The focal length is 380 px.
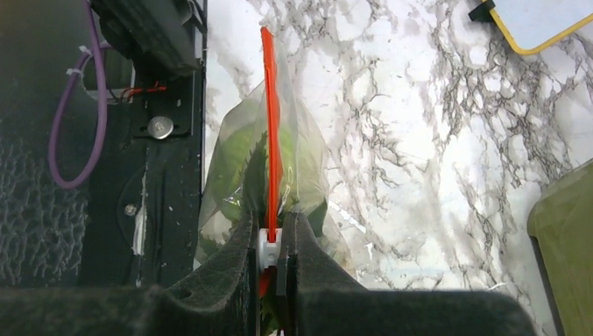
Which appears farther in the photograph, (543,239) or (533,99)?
(533,99)

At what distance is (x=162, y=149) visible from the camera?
437 mm

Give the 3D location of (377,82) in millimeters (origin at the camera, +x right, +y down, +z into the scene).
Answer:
(100, -107, 474)

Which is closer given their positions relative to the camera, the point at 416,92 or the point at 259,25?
the point at 416,92

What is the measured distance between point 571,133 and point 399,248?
10.19 inches

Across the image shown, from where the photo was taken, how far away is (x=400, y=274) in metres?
0.392

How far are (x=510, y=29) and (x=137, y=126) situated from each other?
46.5 cm

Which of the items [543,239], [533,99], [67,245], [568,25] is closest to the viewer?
[543,239]

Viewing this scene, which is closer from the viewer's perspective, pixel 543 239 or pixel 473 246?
pixel 543 239

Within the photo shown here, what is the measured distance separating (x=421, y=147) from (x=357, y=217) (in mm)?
114

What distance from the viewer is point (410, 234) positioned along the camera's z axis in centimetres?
40.7

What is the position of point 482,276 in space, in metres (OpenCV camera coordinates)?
(0.193, 0.113, 0.392)

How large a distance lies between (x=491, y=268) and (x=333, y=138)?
22.0 centimetres

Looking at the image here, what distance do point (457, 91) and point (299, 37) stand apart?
0.696 ft

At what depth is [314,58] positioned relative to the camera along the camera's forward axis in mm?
485

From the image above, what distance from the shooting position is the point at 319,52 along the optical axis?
0.489m

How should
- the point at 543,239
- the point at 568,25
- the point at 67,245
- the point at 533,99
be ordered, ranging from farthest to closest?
the point at 533,99 > the point at 568,25 > the point at 67,245 > the point at 543,239

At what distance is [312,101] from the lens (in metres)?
0.464

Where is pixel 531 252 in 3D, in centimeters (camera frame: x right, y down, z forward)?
(25.1, 9.0, 40.2)

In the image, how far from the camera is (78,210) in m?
0.410

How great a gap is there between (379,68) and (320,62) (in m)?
0.076

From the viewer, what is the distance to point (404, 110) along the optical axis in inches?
18.13

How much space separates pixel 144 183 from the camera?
0.421 metres
